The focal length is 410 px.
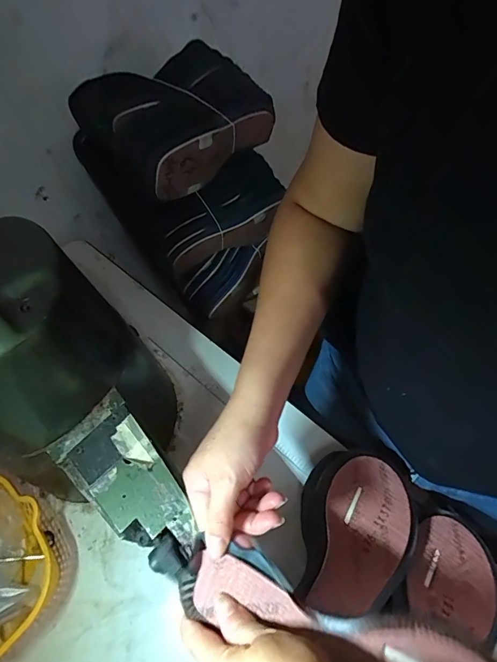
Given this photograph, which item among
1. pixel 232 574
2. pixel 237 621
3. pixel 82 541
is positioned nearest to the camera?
pixel 237 621

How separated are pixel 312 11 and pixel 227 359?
3.420ft

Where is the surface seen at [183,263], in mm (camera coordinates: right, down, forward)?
(-107, -112, 668)

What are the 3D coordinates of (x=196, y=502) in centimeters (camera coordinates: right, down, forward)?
(-4.3, 14.2, 33.5)

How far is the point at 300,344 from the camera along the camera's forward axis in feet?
1.241

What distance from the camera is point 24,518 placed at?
21.00 inches

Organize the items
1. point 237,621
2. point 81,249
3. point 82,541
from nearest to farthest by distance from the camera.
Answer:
point 237,621 → point 82,541 → point 81,249

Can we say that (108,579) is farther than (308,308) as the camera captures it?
Yes

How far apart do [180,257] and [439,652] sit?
562 millimetres

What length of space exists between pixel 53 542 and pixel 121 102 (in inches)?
23.38

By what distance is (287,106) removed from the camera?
3.717 feet

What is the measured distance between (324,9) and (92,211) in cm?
88.9

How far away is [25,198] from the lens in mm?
721

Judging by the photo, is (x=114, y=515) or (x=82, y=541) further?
(x=82, y=541)

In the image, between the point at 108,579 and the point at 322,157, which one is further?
the point at 108,579

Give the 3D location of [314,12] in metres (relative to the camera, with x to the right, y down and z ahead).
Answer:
(0.180, -0.867, 1.102)

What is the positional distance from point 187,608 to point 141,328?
17.39 inches

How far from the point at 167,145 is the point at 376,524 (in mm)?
532

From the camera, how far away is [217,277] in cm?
73.2

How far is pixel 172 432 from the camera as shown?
0.606m

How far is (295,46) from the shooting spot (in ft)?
3.587

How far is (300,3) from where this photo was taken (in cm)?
106.2

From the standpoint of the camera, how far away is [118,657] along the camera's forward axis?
456 mm
